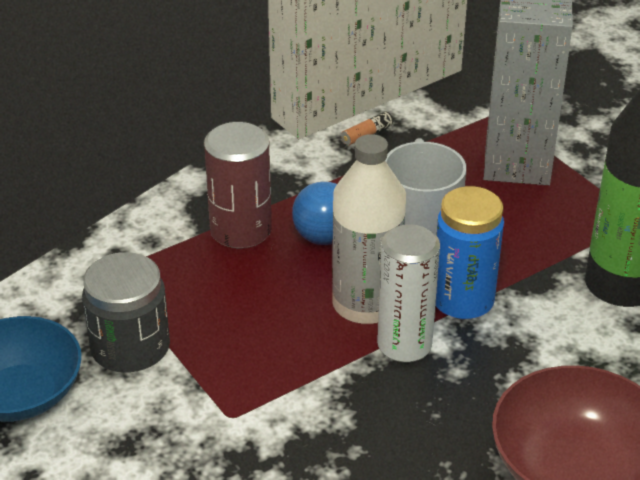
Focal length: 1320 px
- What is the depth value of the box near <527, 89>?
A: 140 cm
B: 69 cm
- A: 140 cm
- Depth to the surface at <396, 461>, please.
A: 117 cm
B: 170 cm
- A: 117 cm
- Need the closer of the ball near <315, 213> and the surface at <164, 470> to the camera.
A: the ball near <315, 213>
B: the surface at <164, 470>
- B: the surface at <164, 470>
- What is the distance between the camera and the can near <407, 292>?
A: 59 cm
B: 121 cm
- B: 121 cm
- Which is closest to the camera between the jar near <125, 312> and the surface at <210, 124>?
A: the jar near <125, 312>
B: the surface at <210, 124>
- A: the jar near <125, 312>
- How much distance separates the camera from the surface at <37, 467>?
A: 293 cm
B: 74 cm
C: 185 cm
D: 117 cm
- D: 117 cm
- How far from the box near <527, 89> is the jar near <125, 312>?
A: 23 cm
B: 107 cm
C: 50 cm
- C: 50 cm
